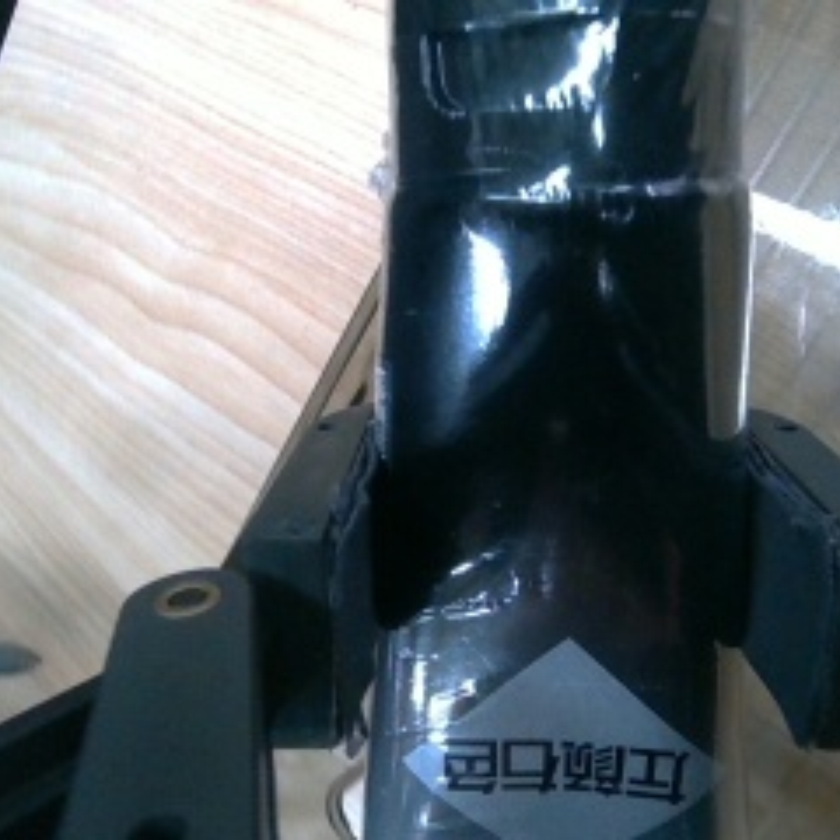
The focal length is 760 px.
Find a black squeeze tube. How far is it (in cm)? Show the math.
Pixel: (565, 257)
Endpoints: (380, 415), (740, 424)
Size in pixels = √((740 - 380)² + (424 - 415)²) = 360 px
True size ≈ 3.9 cm
Depth = focal length · true size / size in pixels = 760 · 3.9 / 360 = 8.2 cm
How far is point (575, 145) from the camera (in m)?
0.075
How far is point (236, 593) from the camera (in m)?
0.068
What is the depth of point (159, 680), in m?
0.058
